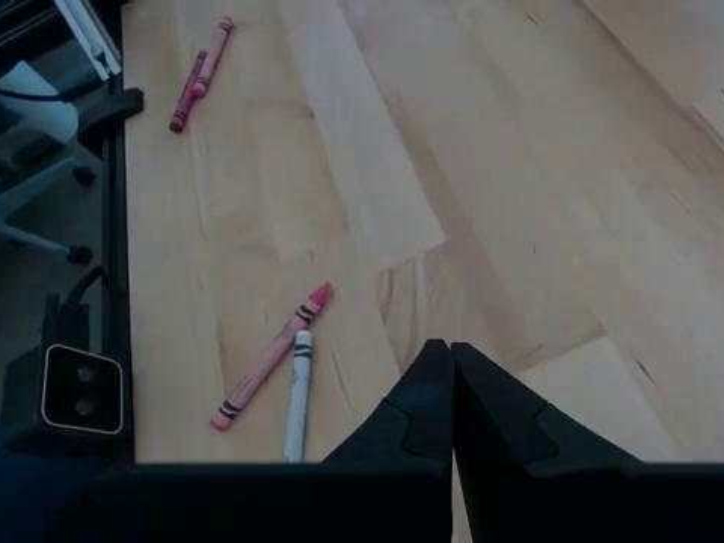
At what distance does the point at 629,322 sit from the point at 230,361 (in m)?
0.201

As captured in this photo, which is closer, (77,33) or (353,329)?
(353,329)

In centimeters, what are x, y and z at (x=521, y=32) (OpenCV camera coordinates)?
(10.1, -15.2, 30.4)

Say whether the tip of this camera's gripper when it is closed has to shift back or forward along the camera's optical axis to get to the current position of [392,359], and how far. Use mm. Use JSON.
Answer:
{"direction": "forward", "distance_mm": 130}

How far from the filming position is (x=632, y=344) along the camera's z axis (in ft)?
0.657

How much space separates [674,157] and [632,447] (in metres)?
0.142

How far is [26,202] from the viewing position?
6.486 feet

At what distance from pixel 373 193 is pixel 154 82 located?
9.90 inches

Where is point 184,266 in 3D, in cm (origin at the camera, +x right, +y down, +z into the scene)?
(-11.0, -0.3, 31.7)

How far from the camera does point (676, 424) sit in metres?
0.181

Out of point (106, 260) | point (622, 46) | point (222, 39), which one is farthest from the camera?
point (222, 39)

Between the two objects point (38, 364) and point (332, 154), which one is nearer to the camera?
point (38, 364)

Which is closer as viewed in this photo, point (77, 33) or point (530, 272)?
point (530, 272)

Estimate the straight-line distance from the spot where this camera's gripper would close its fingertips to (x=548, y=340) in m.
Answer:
0.124

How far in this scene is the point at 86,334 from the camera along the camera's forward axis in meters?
0.292

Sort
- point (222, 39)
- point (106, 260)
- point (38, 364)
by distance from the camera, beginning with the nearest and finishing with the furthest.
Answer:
point (38, 364)
point (106, 260)
point (222, 39)

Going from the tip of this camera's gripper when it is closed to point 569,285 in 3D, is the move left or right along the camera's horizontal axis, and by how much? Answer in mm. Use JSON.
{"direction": "right", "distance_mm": 76}

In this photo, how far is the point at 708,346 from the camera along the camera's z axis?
18.9 cm

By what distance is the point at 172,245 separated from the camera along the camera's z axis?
1.082ft

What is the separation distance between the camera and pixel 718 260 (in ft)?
0.661

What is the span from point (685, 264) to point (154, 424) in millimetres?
276

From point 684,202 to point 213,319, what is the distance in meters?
0.254

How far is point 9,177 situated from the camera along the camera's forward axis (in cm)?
197.4

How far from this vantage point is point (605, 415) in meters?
0.192

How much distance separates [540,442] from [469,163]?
0.758ft

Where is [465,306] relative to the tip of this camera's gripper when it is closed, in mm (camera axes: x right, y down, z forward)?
(30, -2, 128)

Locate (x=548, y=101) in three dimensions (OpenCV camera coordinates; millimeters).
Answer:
(106, -97, 272)
